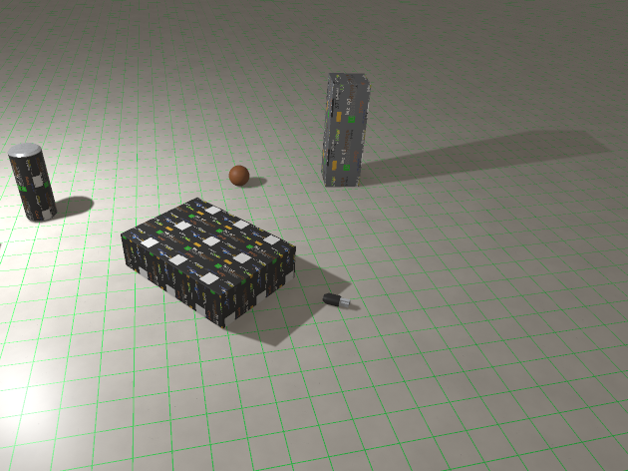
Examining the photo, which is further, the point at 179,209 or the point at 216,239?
the point at 179,209

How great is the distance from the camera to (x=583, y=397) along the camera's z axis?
67.9 centimetres

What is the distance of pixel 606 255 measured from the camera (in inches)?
37.61

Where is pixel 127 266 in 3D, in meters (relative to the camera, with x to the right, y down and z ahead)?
(-0.304, 0.051, 0.844)

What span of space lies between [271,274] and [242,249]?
0.192 ft

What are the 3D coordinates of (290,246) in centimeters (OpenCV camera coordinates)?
(-3.7, 1.8, 81.0)

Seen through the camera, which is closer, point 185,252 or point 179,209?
point 185,252

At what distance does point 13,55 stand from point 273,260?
1536 millimetres

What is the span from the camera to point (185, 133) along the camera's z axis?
4.287 ft

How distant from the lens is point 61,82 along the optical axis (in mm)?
1574

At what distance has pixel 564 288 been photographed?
86.7 cm

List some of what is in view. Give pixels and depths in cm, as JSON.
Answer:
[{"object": "can", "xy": [33, 182], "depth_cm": 89.3}, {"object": "ball", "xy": [239, 176], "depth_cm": 106.5}, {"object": "box", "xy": [345, 128], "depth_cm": 104.4}]

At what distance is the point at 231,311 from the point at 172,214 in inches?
8.92

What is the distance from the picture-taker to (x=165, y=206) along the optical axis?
101.0 cm

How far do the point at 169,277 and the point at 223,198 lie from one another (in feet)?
1.019

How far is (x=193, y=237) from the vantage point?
2.671 ft

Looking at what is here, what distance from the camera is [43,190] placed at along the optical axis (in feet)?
2.989
